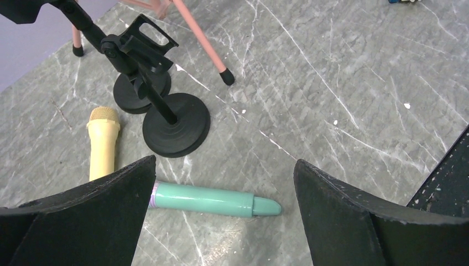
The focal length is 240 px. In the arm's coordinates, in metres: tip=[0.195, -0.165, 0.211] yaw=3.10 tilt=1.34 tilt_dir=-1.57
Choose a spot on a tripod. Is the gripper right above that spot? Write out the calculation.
Tripod: at (176, 121)
Going straight down, the gripper lands at: (251, 207)
Gap right in the image ~ -0.118 m
Gap up in the image ~ 0.136 m
Image right, in the arm's axes = (cos(yaw), sin(yaw)) = (cos(3.10), sin(3.10)) = (-0.999, 0.042)
Image up, in the arm's axes = (-sin(yaw), cos(yaw)) = (-0.042, -0.999)
Move = gap right * image right + gap up * image up = -0.118 * (-0.999, 0.042) + 0.136 * (-0.042, -0.999) = (0.112, -0.141) m
Target = tip + move = (0.195, -0.165) + (0.112, -0.141) = (0.307, -0.306) m
Distance to move = sqrt(0.112**2 + (-0.141)**2) = 0.180 m
Lined up (within 0.02 m)? 0.180 >= 0.02, so no
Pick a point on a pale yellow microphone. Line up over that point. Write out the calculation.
Pale yellow microphone: at (103, 126)
Going straight down, the gripper lands at: (251, 207)
Gap right in the image ~ -0.232 m
Gap up in the image ~ 0.125 m
Image right, in the arm's axes = (cos(yaw), sin(yaw)) = (cos(3.10), sin(3.10)) = (-0.999, 0.042)
Image up, in the arm's axes = (-sin(yaw), cos(yaw)) = (-0.042, -0.999)
Move = gap right * image right + gap up * image up = -0.232 * (-0.999, 0.042) + 0.125 * (-0.042, -0.999) = (0.227, -0.135) m
Target = tip + move = (0.195, -0.165) + (0.227, -0.135) = (0.422, -0.300) m
Distance to move = sqrt(0.227**2 + (-0.135)**2) = 0.264 m
Lined up before the move (within 0.02 m)? 0.264 >= 0.02, so no
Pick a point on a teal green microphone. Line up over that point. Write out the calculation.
Teal green microphone: at (173, 196)
Going straight down, the gripper lands at: (251, 207)
Gap right in the image ~ -0.105 m
Gap up in the image ~ 0.016 m
Image right, in the arm's axes = (cos(yaw), sin(yaw)) = (cos(3.10), sin(3.10)) = (-0.999, 0.042)
Image up, in the arm's axes = (-sin(yaw), cos(yaw)) = (-0.042, -0.999)
Move = gap right * image right + gap up * image up = -0.105 * (-0.999, 0.042) + 0.016 * (-0.042, -0.999) = (0.104, -0.020) m
Target = tip + move = (0.195, -0.165) + (0.104, -0.020) = (0.299, -0.185) m
Distance to move = sqrt(0.104**2 + (-0.020)**2) = 0.106 m
Lined up before the move (within 0.02 m)? 0.106 >= 0.02, so no
